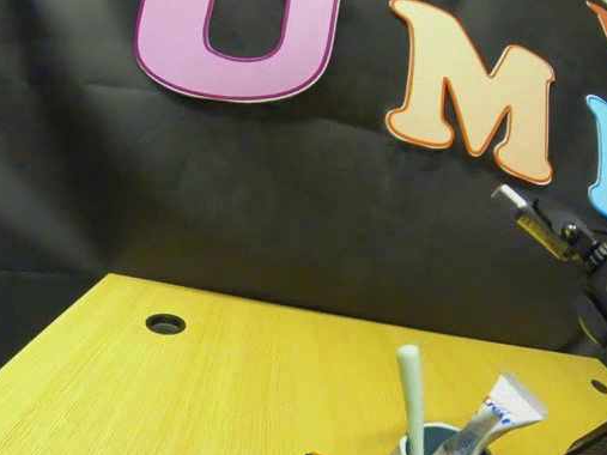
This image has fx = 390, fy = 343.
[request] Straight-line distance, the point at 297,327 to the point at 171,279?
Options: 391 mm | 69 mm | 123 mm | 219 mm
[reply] 219 mm
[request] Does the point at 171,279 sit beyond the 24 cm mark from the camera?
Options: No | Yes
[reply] Yes
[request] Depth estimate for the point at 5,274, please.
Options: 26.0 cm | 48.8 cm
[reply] 48.8 cm
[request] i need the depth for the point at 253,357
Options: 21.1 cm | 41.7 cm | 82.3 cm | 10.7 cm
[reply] 41.7 cm
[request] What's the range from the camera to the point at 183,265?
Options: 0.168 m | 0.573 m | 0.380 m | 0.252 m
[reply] 0.573 m
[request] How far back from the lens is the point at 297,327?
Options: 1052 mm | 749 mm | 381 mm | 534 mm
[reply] 534 mm
